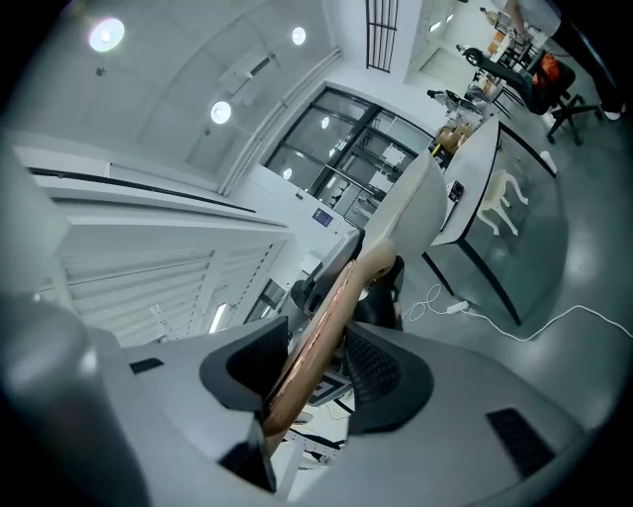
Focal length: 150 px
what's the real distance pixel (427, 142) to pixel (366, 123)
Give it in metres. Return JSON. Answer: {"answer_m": 1.68}
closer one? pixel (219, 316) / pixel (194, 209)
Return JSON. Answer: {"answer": "pixel (194, 209)"}
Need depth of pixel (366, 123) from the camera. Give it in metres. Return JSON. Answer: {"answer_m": 3.08}
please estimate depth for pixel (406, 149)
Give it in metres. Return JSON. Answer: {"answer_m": 2.96}
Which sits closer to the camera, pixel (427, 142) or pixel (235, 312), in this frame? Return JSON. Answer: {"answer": "pixel (427, 142)"}
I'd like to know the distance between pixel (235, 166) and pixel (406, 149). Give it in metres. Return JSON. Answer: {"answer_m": 4.25}
